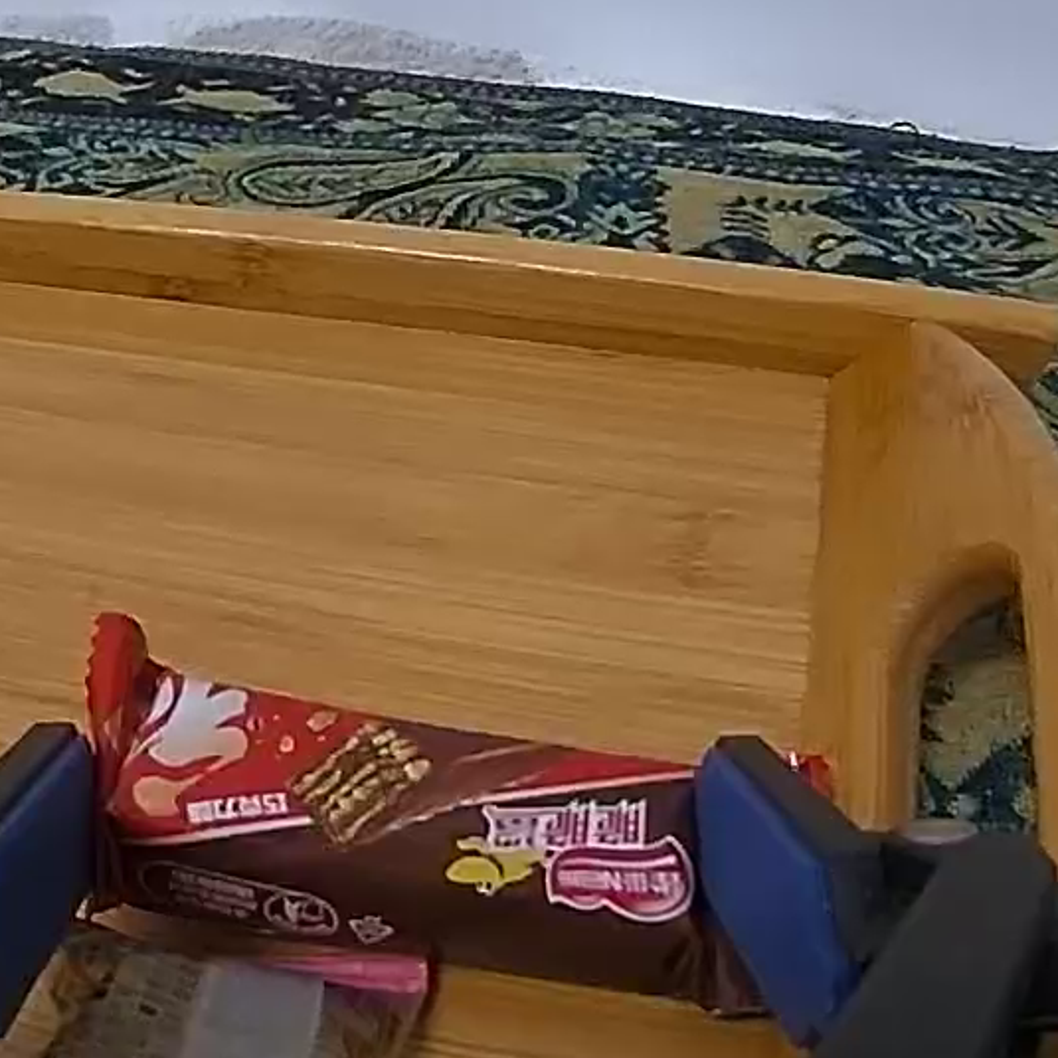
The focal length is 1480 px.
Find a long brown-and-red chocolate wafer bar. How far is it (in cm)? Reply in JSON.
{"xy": [323, 823], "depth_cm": 13.9}
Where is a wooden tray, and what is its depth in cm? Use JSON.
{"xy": [443, 475], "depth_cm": 24.1}
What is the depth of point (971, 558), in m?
0.187
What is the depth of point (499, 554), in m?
0.223
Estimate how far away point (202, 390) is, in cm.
26.4
